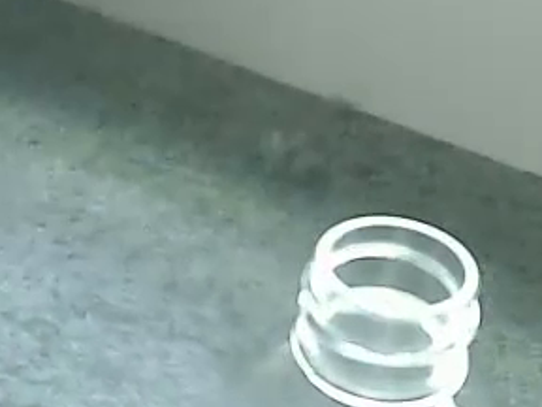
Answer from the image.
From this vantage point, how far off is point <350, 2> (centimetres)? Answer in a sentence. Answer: The range from the camera to point <350, 2> is 50.1cm.
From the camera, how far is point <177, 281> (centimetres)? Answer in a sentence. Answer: From the lens, point <177, 281> is about 36.6cm away.
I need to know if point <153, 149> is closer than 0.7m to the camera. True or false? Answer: True.
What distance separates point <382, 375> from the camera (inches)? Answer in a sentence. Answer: The estimated depth of point <382, 375> from the camera is 3.7in.
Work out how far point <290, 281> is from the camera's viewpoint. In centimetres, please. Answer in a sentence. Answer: Point <290, 281> appears at a camera distance of 37.4cm.
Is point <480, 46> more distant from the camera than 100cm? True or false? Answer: False.
